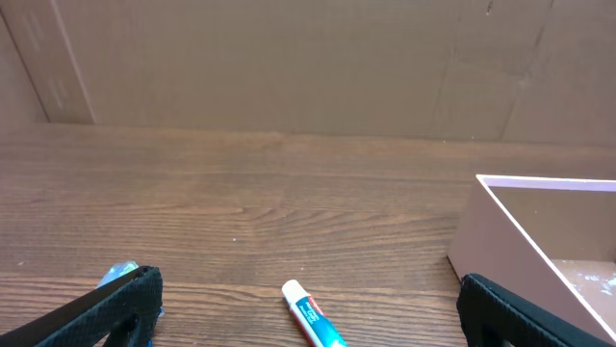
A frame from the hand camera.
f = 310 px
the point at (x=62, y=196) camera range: 16 inches
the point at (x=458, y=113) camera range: 23 inches
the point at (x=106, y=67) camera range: 22 inches
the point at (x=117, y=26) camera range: 20 inches
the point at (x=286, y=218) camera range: 15 inches
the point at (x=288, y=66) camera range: 21 inches
